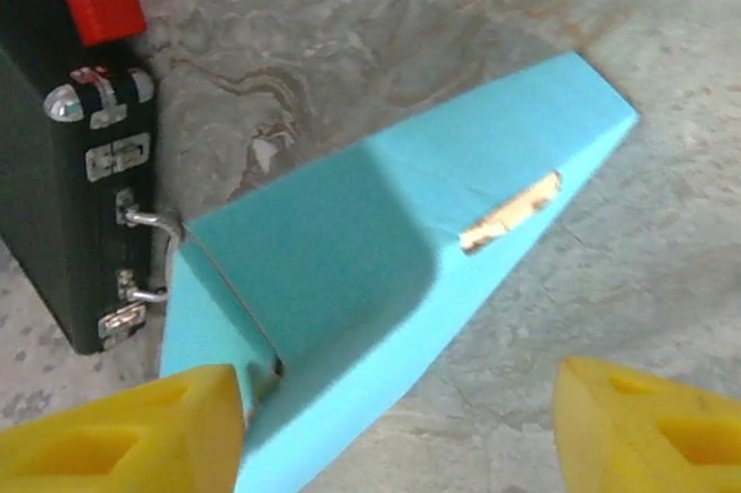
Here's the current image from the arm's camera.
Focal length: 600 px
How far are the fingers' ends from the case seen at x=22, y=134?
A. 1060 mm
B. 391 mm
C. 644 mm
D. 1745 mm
B
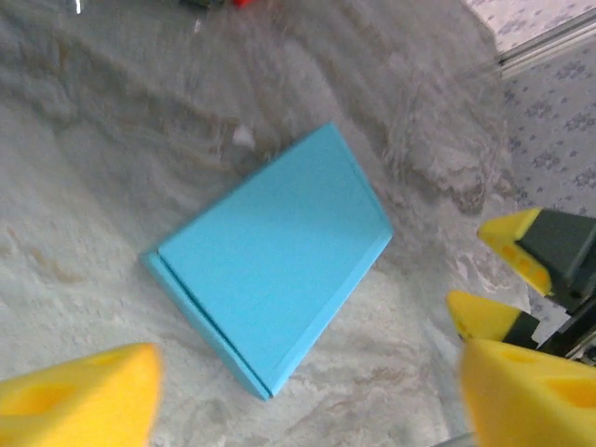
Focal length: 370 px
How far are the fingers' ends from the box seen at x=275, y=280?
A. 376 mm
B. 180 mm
B
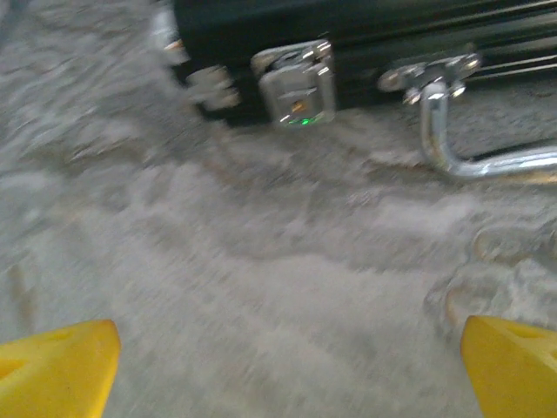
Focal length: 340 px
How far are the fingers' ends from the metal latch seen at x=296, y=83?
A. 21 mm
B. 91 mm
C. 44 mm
B
